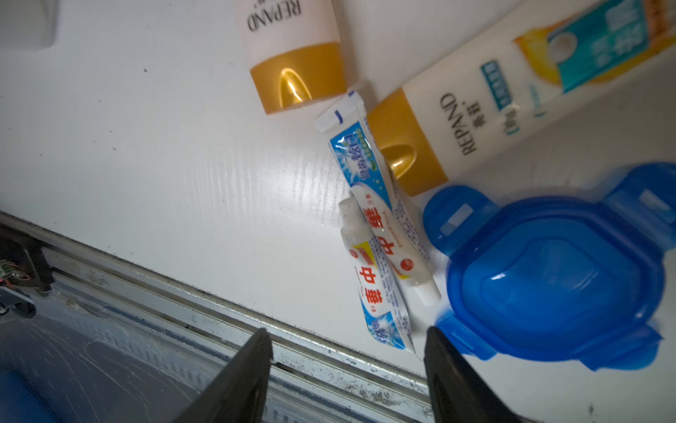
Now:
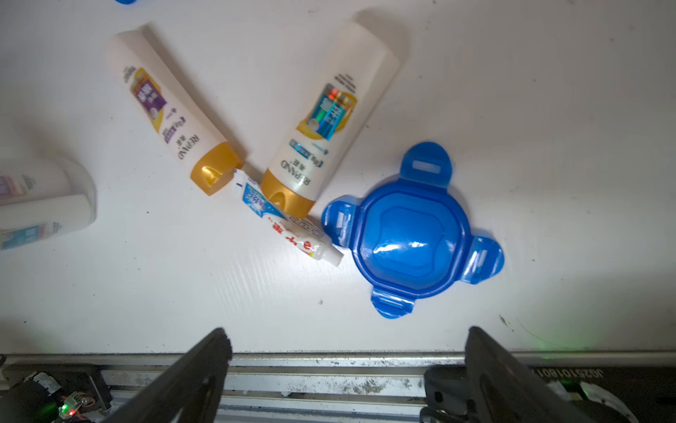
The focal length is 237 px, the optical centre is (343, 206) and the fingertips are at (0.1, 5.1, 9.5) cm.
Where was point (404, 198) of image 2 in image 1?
[587, 234]
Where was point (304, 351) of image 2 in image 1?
[316, 334]
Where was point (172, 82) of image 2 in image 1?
out of view
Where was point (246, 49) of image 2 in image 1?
out of view
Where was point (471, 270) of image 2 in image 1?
[604, 355]
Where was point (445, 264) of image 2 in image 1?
[576, 335]
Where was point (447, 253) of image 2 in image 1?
[589, 326]
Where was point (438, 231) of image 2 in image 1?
[602, 298]
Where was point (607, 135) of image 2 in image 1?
out of view
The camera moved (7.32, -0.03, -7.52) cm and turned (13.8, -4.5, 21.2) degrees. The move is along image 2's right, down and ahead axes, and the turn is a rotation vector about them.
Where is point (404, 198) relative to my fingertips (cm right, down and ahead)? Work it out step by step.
In image 1: (587, 234)
Lens distortion: small
Without the rotation = (587, 234) rotated by (-13.8, 4.5, -21.2) degrees = (635, 192)
Parallax in x = 635 - 404 = 231 px
Pixels from centre = 635 - 343 = 292 px
Depth = (focal length * move right - pixels from centre * move ahead) / parallax = (237 * 7.32 - 292 * (-7.52)) / 231 = (1734.84 - (-2195.84)) / 231 = 3930.68 / 231 = 17.0 cm
Right of the camera = (x - centre x) * depth / focal length = (404 - 343) * 17.0 / 237 = 4.4 cm
Down from the camera = (y - centre y) * depth / focal length = (198 - 206) * 17.0 / 237 = -0.6 cm
From the fingertips = (right, down, depth) - fingertips = (4.4, -0.6, 17.0) - (0.1, 5.1, 9.5) = (4.3, -5.7, 7.5) cm
Would the fingertips close on that exact spot? no
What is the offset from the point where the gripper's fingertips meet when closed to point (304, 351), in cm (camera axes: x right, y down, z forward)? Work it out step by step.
In image 1: (316, 334)
Lens distortion: small
Without the rotation = (316, 334) rotated by (-13.8, 4.5, -21.2) degrees = (400, 418)
Parallax in x = 400 - 304 = 96 px
Pixels from centre = 400 - 343 = 57 px
Depth = (focal length * move right - pixels from centre * move ahead) / parallax = (237 * 7.32 - 57 * (-7.52)) / 96 = (1734.84 - (-428.64)) / 96 = 2163.48 / 96 = 22.5 cm
Right of the camera ~ -3.7 cm
Down from the camera ~ 12.9 cm
From the fingertips = (right, down, depth) - fingertips = (-3.7, 12.9, 22.5) - (0.1, 5.1, 9.5) = (-3.8, 7.8, 13.0) cm
Would the fingertips close on that exact spot? no
